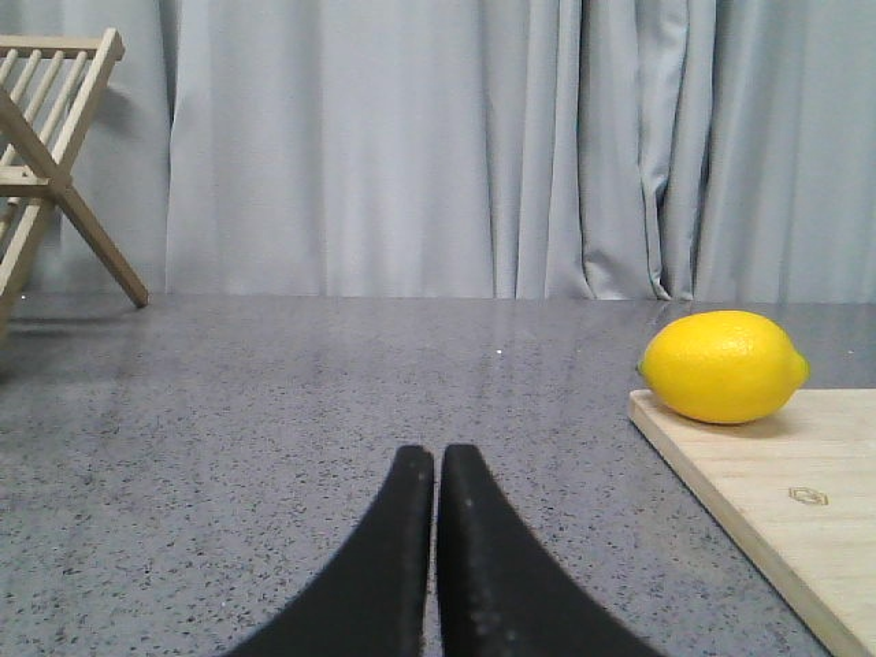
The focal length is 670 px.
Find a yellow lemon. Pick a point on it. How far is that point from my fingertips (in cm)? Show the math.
Where the fingertips would meet: pixel (436, 492), depth ≈ 11.6 cm
Yellow lemon: pixel (719, 366), depth ≈ 37.8 cm
Forward = object depth - fingertip depth = 37.8 - 11.6 = 26.2 cm
Right of the fingertips ≈ 15.7 cm
Down from the fingertips ≈ 0.3 cm
Straight-line distance = √(forward² + right² + down²) = √(26.2² + 15.7² + 0.3²) = 30.5 cm
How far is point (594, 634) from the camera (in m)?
0.07
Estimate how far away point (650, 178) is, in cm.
73.7
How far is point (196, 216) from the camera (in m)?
0.75
